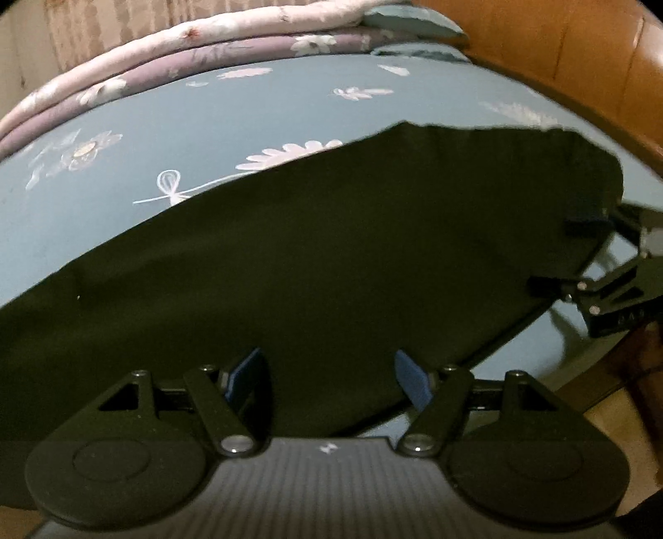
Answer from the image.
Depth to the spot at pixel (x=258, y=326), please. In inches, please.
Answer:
6.9in
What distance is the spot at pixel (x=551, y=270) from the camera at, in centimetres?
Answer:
18.7cm
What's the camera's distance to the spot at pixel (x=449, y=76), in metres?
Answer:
0.670m
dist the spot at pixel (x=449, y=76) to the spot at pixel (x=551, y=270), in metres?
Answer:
0.755m
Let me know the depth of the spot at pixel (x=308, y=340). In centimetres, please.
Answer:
17.1cm
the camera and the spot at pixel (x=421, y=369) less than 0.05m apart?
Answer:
no
